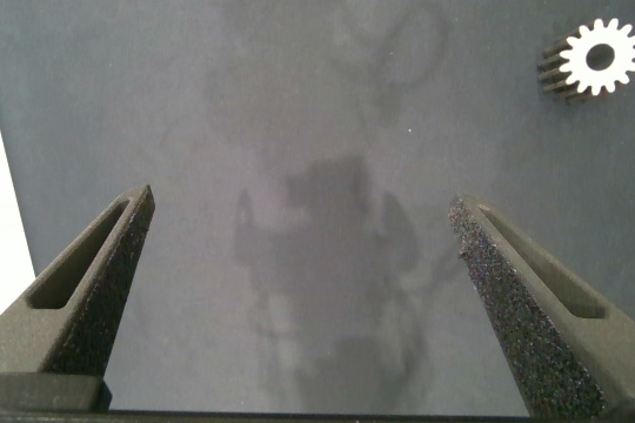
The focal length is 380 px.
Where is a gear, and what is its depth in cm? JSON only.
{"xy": [589, 62], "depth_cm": 23.2}
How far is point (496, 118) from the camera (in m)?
0.257
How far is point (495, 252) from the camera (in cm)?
9.6
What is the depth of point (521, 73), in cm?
25.1
